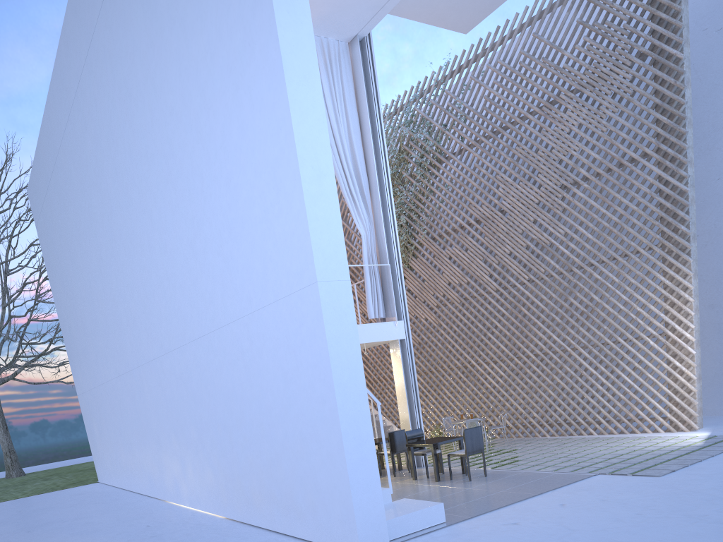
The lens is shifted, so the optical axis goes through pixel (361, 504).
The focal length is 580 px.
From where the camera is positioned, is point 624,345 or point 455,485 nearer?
point 455,485

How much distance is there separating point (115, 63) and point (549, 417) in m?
5.00

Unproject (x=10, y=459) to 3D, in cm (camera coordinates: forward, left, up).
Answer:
(1375, 830, 108)

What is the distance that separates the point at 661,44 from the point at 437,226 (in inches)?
108

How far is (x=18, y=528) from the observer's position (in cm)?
589

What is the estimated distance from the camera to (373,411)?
7.72 meters

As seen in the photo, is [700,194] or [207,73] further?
[700,194]

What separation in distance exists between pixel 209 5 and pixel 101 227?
320cm

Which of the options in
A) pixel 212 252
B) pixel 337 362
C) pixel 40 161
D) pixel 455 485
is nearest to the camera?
pixel 337 362

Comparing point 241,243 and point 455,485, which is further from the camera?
point 455,485

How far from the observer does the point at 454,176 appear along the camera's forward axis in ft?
21.6

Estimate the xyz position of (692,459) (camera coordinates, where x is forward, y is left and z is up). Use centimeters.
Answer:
(413, -236, 32)

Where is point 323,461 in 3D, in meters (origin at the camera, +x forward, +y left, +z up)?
(3.15, 0.21, 0.23)

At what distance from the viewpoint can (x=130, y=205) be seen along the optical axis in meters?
4.78

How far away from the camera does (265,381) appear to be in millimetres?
3493

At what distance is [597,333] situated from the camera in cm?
577

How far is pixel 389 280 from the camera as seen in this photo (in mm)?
5294

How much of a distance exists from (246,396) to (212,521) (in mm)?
1294

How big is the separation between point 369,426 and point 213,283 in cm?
163

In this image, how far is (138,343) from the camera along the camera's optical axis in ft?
18.2

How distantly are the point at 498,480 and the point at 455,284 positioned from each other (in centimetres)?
348

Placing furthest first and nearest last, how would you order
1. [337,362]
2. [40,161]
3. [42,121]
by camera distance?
[40,161] > [42,121] > [337,362]

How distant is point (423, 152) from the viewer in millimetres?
6762
